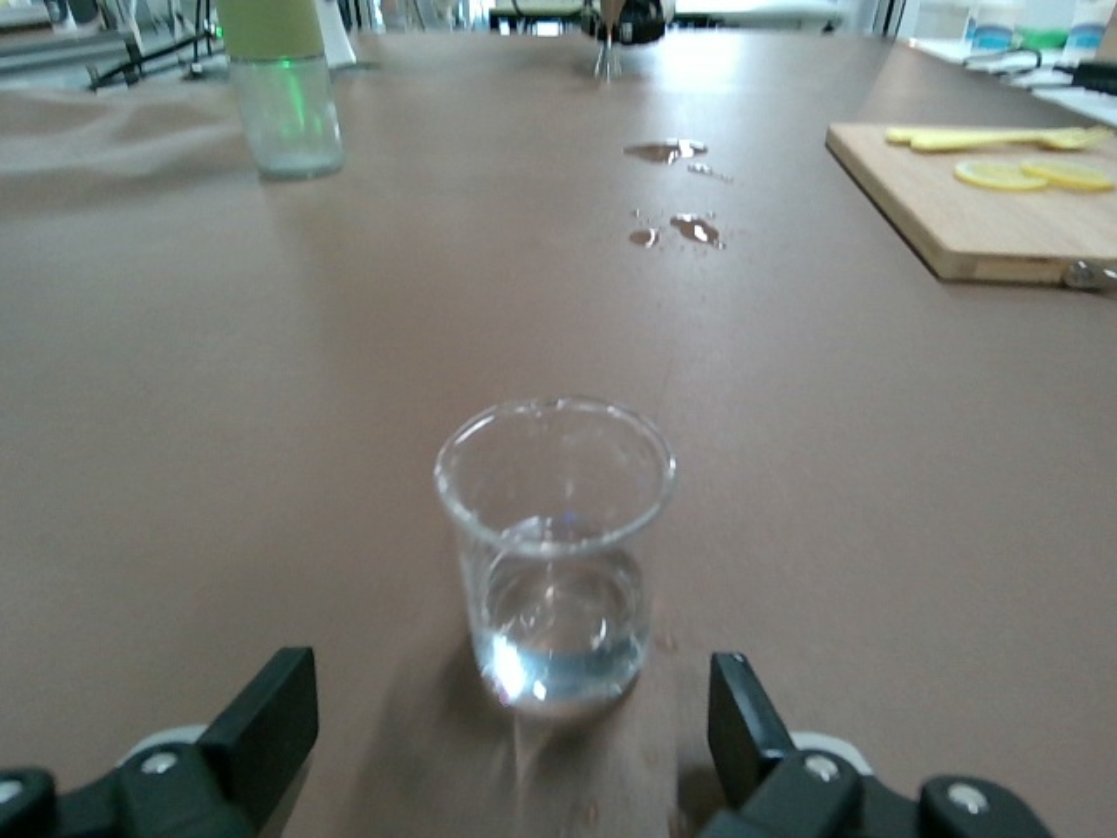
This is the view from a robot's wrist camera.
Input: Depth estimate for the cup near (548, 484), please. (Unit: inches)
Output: roughly 8.8in
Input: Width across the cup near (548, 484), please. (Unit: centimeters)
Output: roughly 5.5cm
